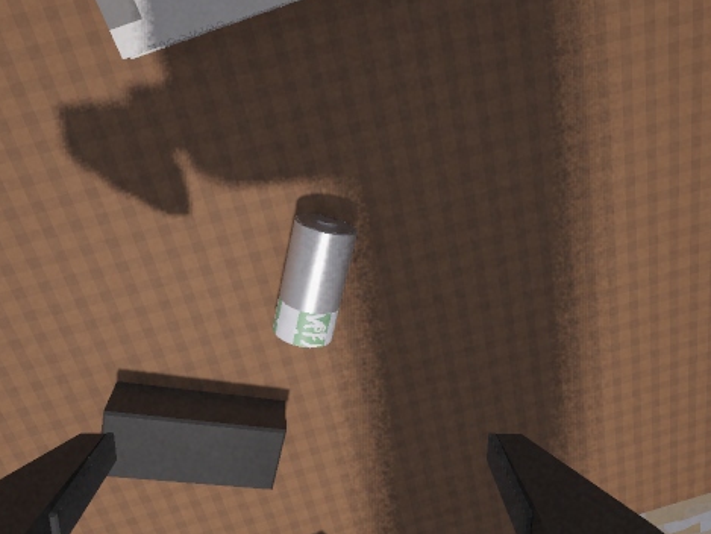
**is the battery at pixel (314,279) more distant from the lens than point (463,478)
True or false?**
false

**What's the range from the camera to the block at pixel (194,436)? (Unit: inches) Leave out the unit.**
9.1

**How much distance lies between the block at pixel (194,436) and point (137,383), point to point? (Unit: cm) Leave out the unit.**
3.8

